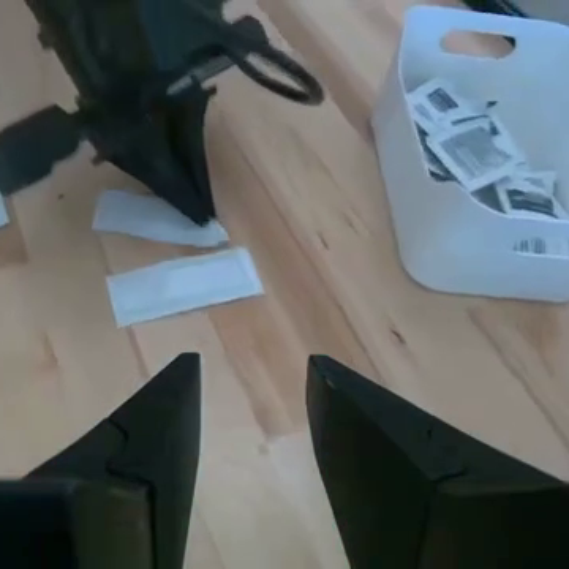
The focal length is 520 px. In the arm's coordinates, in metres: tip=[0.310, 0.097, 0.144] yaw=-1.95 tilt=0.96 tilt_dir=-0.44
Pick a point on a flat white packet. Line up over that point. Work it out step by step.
Flat white packet: pixel (158, 220)
Spot straight below the gripper: (203, 513)
Gap right in the picture ≈ -0.032 m
Gap up in the picture ≈ 0.175 m
Picture right, in the arm's axes = (cos(yaw), sin(yaw)) = (cos(-1.95), sin(-1.95)) = (-0.370, -0.929)
Picture up, in the arm's axes = (-sin(yaw), cos(yaw)) = (0.929, -0.370)
Move = gap right × picture right + gap up × picture up = -0.032 × (-0.370, -0.929) + 0.175 × (0.929, -0.370) = (0.174, -0.035) m
Target = tip + move = (0.310, 0.097) + (0.174, -0.035) = (0.484, 0.062) m
Distance to move = √(0.174² + (-0.035)²) = 0.177 m
Lined up before moving (within 0.02 m)? 0.177 ≥ 0.02, so no
